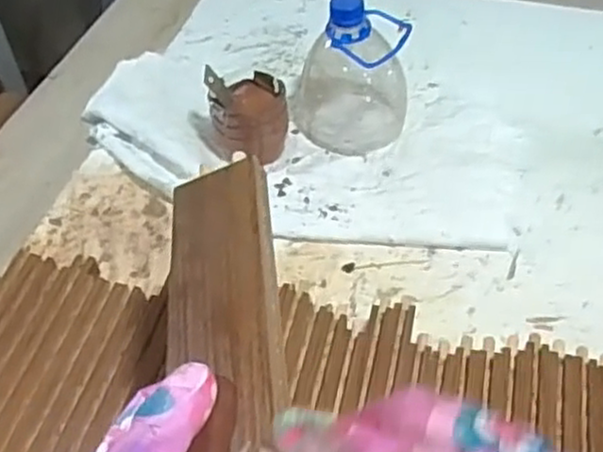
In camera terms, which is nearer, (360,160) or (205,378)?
(205,378)

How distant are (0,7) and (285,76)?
1.307 meters

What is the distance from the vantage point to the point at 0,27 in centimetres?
184.4

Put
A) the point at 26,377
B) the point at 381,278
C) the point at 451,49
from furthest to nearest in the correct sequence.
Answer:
the point at 451,49
the point at 381,278
the point at 26,377

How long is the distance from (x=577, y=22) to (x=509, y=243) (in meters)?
0.349

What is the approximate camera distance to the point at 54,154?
713 mm

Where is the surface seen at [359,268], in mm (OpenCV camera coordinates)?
(47, 35, 594)

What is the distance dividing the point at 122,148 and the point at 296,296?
0.277m

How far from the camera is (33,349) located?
0.493m

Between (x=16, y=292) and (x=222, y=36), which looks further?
(x=222, y=36)

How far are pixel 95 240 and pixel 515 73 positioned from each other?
457mm

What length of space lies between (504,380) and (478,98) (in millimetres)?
355

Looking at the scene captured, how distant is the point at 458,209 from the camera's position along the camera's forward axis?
2.049 ft

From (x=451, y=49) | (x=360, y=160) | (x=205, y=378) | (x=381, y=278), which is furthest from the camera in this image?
(x=451, y=49)

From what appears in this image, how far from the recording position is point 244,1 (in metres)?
0.862

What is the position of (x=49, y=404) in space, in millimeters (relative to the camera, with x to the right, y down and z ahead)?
(-163, 115, 468)

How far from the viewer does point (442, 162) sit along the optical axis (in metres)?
0.668

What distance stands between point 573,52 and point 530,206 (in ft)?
0.801

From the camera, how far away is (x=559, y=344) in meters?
0.492

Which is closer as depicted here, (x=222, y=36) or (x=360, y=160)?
(x=360, y=160)

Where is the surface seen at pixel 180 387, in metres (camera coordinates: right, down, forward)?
(-0.047, 0.063, 0.282)

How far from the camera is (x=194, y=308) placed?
334mm

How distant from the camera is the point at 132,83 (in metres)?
0.768
